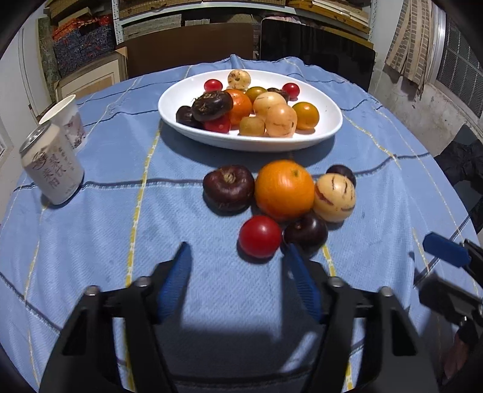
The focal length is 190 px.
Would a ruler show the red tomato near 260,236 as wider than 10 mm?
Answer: yes
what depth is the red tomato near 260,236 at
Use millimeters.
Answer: approx. 114 mm
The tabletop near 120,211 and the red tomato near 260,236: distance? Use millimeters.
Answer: approx. 129 mm
